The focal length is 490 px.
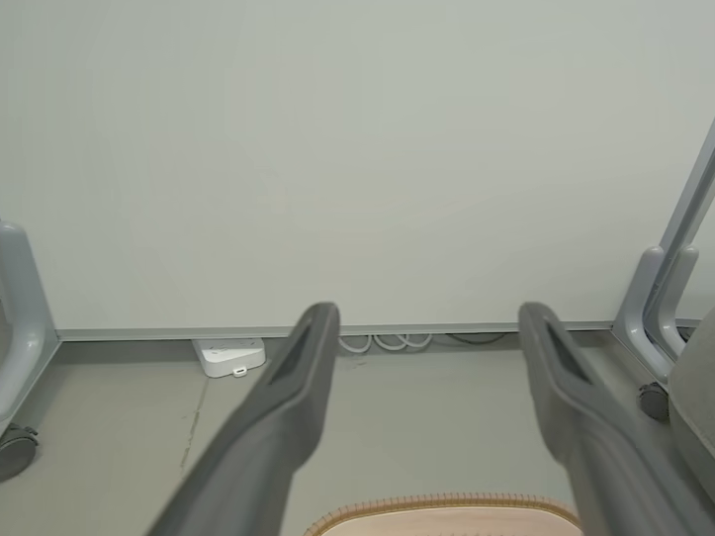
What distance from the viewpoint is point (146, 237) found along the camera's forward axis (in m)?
0.682

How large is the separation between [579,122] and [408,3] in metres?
0.279

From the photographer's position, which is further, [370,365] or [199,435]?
[370,365]

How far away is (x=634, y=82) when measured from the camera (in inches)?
24.13

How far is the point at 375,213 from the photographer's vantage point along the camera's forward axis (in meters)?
0.687

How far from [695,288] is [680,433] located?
0.353 meters

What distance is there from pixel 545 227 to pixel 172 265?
542mm

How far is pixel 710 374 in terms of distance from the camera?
542 millimetres

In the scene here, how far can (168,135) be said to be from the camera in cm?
61.5

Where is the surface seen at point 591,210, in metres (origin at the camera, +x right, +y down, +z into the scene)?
(0.366, -0.093, 0.712)

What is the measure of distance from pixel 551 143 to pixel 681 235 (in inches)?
12.97

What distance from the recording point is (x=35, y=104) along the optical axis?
589mm

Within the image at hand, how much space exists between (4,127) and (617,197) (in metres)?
0.802

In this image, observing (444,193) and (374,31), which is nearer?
(374,31)

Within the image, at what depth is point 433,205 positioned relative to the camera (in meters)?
0.688

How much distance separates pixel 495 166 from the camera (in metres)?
0.664

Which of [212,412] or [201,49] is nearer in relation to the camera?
[201,49]

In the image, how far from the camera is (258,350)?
2.626 ft

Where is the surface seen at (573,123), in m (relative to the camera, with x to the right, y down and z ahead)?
(0.299, -0.204, 0.639)

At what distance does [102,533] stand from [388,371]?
0.432 meters

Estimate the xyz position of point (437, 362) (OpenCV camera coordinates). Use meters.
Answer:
(0.141, 0.167, 0.840)
